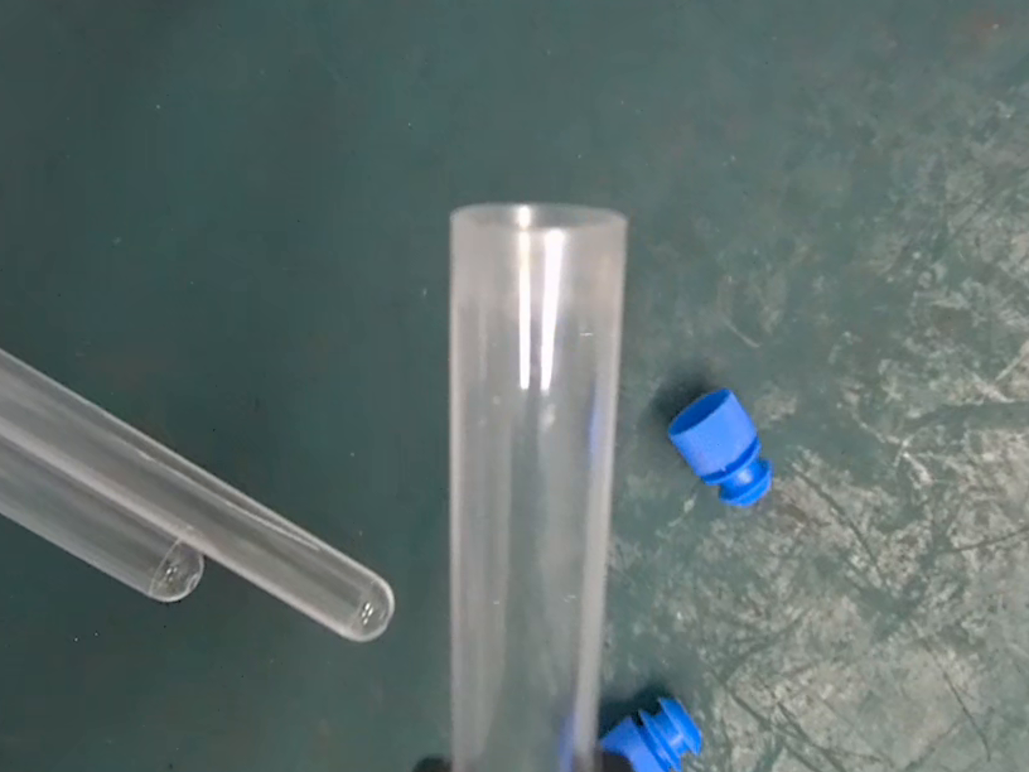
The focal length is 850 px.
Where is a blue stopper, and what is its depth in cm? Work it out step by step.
Position in the image: (710, 433)
Opposite edges: (692, 403), (760, 499)
Span in pixels = √((760 − 692)² + (499 − 403)²) = 118 px
Real span ≈ 2.3 cm
Depth = focal length × real span ÷ span in pixels = 850 × 2.3 ÷ 118 = 16.6 cm
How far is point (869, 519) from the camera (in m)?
0.179
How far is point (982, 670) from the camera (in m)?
0.179
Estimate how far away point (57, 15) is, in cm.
18.5
